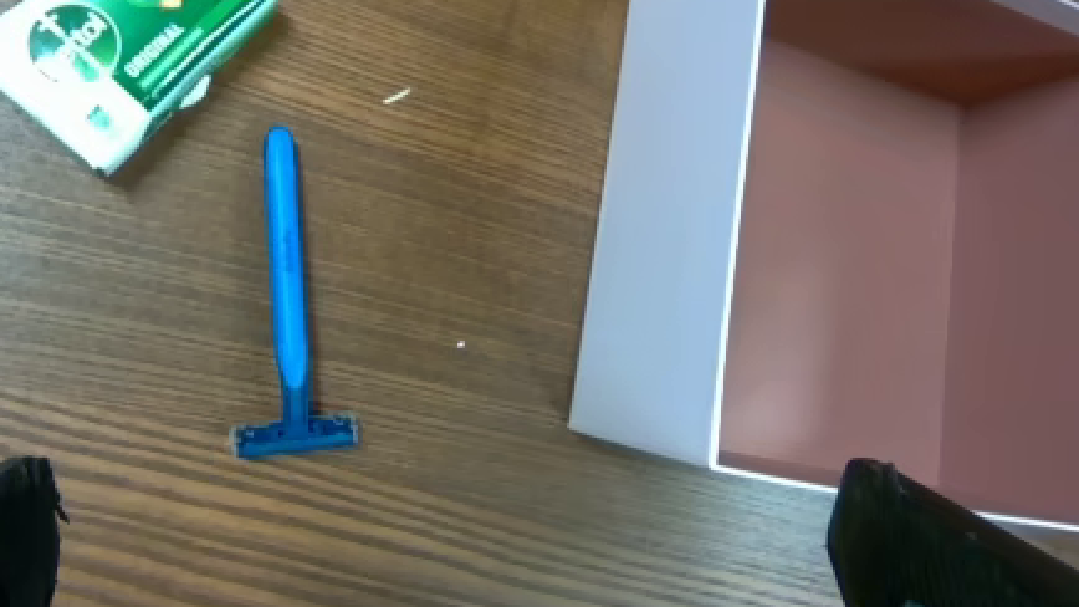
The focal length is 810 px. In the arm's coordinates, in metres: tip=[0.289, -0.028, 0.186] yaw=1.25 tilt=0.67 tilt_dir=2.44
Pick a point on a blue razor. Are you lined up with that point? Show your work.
Blue razor: pixel (302, 434)
Where the gripper would land if lowered vertically: (282, 396)
Error right in the image: about 0.007 m
Error up in the image: about -0.012 m
Image right, in the arm's axes = (cos(yaw), sin(yaw)) = (cos(1.25), sin(1.25)) = (0.315, 0.949)
Image up, in the arm's axes = (-sin(yaw), cos(yaw)) = (-0.949, 0.315)
Move = error right * image right + error up * image up = 0.007 * (0.315, 0.949) + (-0.012) * (-0.949, 0.315) = (0.014, 0.003) m
Target = tip + move = (0.289, -0.028) + (0.014, 0.003) = (0.303, -0.025) m
Length of the move = sqrt(0.014^2 + 0.003^2) = 0.014 m
Lined up (within 0.02 m)? 0.014 < 0.02, so yes
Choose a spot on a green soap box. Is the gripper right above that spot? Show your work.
Green soap box: pixel (103, 53)
Where the gripper would land if lowered vertically: (282, 396)
Error right in the image: about -0.063 m
Error up in the image: about 0.109 m
Image right, in the arm's axes = (cos(yaw), sin(yaw)) = (cos(1.25), sin(1.25)) = (0.315, 0.949)
Image up, in the arm's axes = (-sin(yaw), cos(yaw)) = (-0.949, 0.315)
Move = error right * image right + error up * image up = -0.063 * (0.315, 0.949) + 0.109 * (-0.949, 0.315) = (-0.123, -0.025) m
Target = tip + move = (0.289, -0.028) + (-0.123, -0.025) = (0.166, -0.053) m
Length of the move = sqrt((-0.123)^2 + (-0.025)^2) = 0.126 m
Lined up (within 0.02 m)? 0.126 >= 0.02, so no
